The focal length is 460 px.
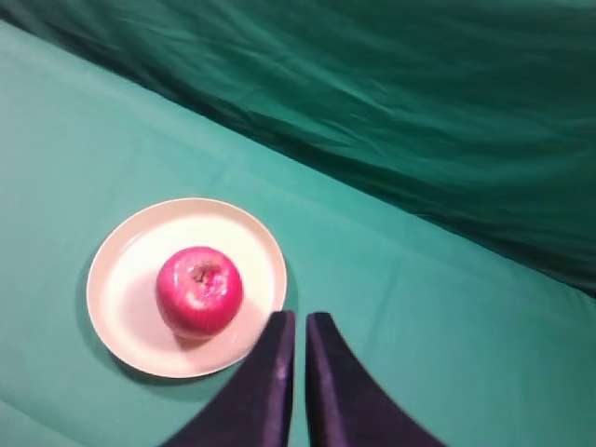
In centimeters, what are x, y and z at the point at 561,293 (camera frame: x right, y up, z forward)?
(29.4, -8.7, 51.6)

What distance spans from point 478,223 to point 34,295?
0.490 m

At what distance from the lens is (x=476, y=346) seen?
469 millimetres

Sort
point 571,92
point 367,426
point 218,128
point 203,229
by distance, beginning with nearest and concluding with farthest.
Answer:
point 367,426
point 571,92
point 203,229
point 218,128

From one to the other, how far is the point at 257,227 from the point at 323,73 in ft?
0.594

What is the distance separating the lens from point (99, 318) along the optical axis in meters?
0.418

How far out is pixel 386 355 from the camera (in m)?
0.451

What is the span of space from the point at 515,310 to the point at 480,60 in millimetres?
265

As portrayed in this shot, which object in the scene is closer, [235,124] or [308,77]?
[308,77]

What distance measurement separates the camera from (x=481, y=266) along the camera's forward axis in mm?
521

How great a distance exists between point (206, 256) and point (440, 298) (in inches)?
10.03

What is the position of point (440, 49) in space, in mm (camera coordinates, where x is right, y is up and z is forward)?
(129, 149, 414)

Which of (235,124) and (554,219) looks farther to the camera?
(235,124)

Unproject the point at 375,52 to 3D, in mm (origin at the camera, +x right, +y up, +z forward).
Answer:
(77, 159, 448)

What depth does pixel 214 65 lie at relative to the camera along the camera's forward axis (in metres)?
0.561

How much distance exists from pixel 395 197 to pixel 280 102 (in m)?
0.187

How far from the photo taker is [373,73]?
18.40 inches

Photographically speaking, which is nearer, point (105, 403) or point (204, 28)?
point (105, 403)

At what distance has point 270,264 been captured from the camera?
0.477 metres

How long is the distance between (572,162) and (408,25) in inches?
8.10

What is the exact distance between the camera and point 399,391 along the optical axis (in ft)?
1.425

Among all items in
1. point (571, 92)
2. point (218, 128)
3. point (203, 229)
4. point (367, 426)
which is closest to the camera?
point (367, 426)

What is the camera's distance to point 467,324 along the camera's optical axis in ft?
1.576
